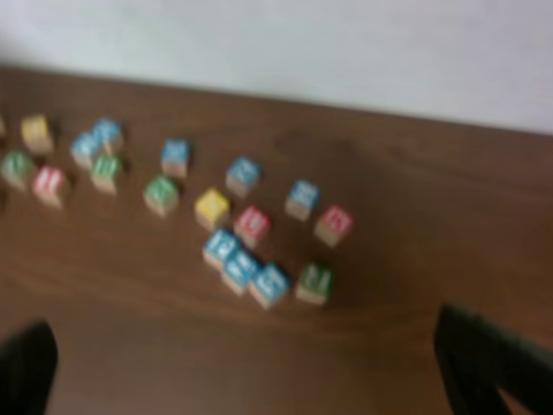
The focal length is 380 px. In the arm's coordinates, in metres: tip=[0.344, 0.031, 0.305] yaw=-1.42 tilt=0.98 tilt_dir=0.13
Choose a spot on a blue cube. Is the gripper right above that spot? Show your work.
Blue cube: pixel (270, 283)
Where the gripper would land: (225, 410)
Error right in the picture ≈ 0.045 m
Error up in the picture ≈ 0.119 m
Picture right, in the arm's axes = (cos(yaw), sin(yaw)) = (cos(-1.42), sin(-1.42)) = (0.150, -0.989)
Picture up, in the arm's axes = (-sin(yaw), cos(yaw)) = (0.989, 0.150)
Move = error right × picture right + error up × picture up = 0.045 × (0.150, -0.989) + 0.119 × (0.989, 0.150) = (0.124, -0.027) m
Goal = tip + move = (0.344, 0.031) + (0.124, -0.027) = (0.468, 0.004) m
Distance to move = √(0.124² + (-0.027)²) = 0.127 m
Lined up (within 0.02 m)? 0.127 ≥ 0.02, so no
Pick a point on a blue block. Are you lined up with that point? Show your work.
Blue block: pixel (244, 168)
Where the gripper would land: (225, 410)
Error right in the picture ≈ 0.019 m
Error up in the picture ≈ 0.266 m
Picture right, in the arm's axes = (cos(yaw), sin(yaw)) = (cos(-1.42), sin(-1.42)) = (0.150, -0.989)
Picture up, in the arm's axes = (-sin(yaw), cos(yaw)) = (0.989, 0.150)
Move = error right × picture right + error up × picture up = 0.019 × (0.150, -0.989) + 0.266 × (0.989, 0.150) = (0.266, 0.021) m
Goal = tip + move = (0.344, 0.031) + (0.266, 0.021) = (0.610, 0.052) m
Distance to move = √(0.266² + 0.021²) = 0.267 m
Lined up (within 0.02 m)? 0.267 ≥ 0.02, so no
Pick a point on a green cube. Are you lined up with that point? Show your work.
Green cube: pixel (316, 277)
Where the gripper would land: (225, 410)
Error right in the picture ≈ 0.095 m
Error up in the picture ≈ 0.126 m
Picture right, in the arm's axes = (cos(yaw), sin(yaw)) = (cos(-1.42), sin(-1.42)) = (0.150, -0.989)
Picture up, in the arm's axes = (-sin(yaw), cos(yaw)) = (0.989, 0.150)
Move = error right × picture right + error up × picture up = 0.095 × (0.150, -0.989) + 0.126 × (0.989, 0.150) = (0.139, -0.075) m
Goal = tip + move = (0.344, 0.031) + (0.139, -0.075) = (0.483, -0.044) m
Distance to move = √(0.139² + (-0.075)²) = 0.158 m
Lined up (within 0.02 m)? 0.158 ≥ 0.02, so no
